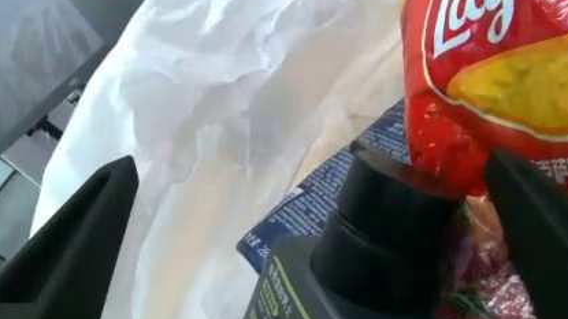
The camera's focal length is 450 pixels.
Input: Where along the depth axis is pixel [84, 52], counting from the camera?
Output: ~53.6 centimetres
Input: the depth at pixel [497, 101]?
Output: ~11.2 centimetres
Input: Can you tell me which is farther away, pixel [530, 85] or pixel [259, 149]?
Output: pixel [259, 149]
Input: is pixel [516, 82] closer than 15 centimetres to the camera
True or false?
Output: true
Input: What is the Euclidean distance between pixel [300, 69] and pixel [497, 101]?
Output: ~10.3 centimetres
